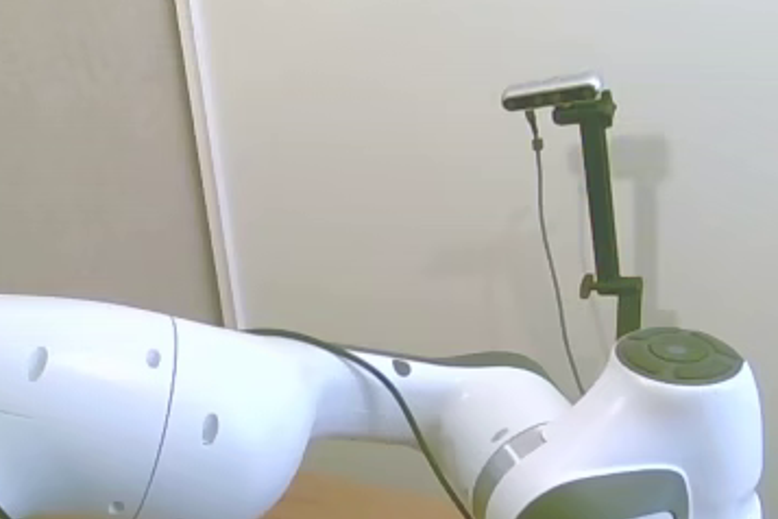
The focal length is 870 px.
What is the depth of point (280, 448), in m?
0.417
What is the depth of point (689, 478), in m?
0.488
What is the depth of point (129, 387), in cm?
39.2
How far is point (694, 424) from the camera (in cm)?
47.8
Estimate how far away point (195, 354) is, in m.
0.407
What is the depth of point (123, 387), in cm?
39.1
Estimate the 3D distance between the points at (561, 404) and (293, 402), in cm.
20.8
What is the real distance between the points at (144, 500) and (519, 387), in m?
0.269
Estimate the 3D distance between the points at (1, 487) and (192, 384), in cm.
9.6
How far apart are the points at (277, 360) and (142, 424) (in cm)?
8.1
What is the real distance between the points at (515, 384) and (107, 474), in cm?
28.7
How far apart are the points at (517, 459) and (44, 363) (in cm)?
27.7
